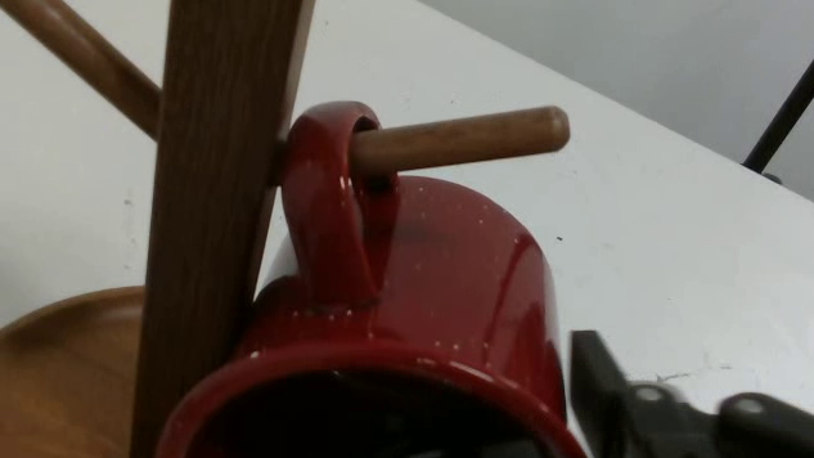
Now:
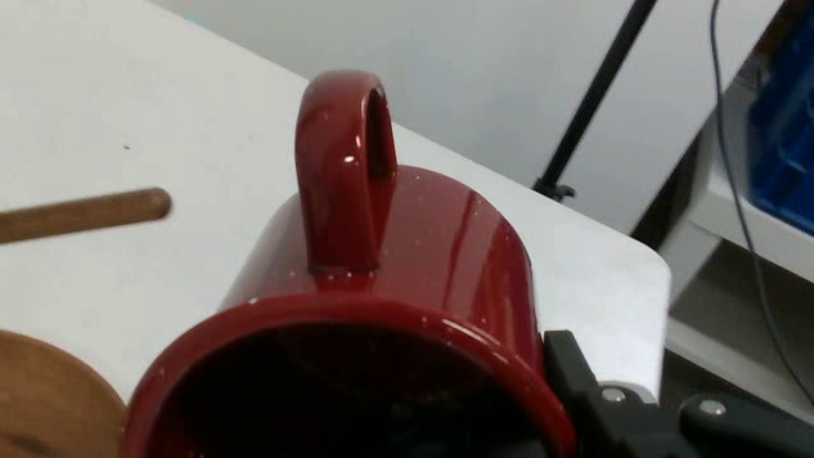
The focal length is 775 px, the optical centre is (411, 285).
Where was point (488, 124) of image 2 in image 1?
[664, 107]
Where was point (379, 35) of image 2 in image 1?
[553, 8]
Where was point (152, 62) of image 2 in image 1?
[346, 22]
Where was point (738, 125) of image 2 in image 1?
out of view
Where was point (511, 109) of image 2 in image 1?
[693, 91]
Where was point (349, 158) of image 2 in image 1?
moved
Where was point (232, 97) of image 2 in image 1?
[428, 61]
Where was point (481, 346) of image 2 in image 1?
moved
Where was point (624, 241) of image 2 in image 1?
out of view
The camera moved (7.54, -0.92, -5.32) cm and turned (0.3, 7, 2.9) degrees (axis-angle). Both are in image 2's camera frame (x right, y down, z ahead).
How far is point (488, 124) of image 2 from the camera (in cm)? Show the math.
Same point in image 1: (664, 107)
Lens distortion: small
Corrected for the turn = (664, 107) rotated by (-0.3, -7, -2.9) degrees = (554, 107)
Disparity in x = 554 - 488 = 66 px
Pixels from centre = 554 - 411 = 143 px
Depth = (focal length * move right - pixels from centre * move ahead) / disparity = (775 * 7.54 - 143 * (-5.32)) / 66 = (5843.5 - (-760.76)) / 66 = 6604.26 / 66 = 100.1 cm
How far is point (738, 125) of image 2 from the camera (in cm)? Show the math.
Same point in image 1: out of view, so can't triangulate
Depth by eye ≈ 115.7 cm
